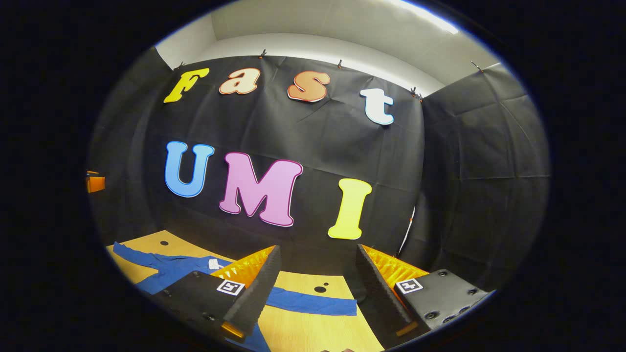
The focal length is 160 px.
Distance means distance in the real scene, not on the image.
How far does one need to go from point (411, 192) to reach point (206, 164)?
3.457 ft

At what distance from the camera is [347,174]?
0.681 m

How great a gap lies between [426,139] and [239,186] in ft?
3.528

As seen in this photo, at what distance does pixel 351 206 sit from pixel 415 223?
0.409m

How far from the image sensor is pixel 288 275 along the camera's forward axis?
624 mm

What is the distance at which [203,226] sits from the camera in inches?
24.71

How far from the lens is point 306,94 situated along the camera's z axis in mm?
690

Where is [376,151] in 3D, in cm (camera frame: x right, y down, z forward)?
(30.5, -15.5, 70.9)

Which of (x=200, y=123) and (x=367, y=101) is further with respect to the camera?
(x=367, y=101)

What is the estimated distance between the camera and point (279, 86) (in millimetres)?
675

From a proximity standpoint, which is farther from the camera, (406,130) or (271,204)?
(406,130)

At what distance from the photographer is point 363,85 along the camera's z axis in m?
0.743

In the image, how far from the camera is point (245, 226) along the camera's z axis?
63.7 cm

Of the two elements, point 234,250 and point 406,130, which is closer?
point 234,250

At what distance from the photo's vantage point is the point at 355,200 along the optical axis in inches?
26.41

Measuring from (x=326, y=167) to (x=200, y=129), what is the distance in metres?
0.681

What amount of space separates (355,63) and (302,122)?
0.711m

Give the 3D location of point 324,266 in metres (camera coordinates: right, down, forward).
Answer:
(0.053, 0.491, 0.668)

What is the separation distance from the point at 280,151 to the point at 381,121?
552 mm

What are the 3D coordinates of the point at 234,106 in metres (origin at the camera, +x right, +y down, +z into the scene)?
(-0.400, -0.420, 0.633)

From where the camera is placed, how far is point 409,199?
71.4 cm
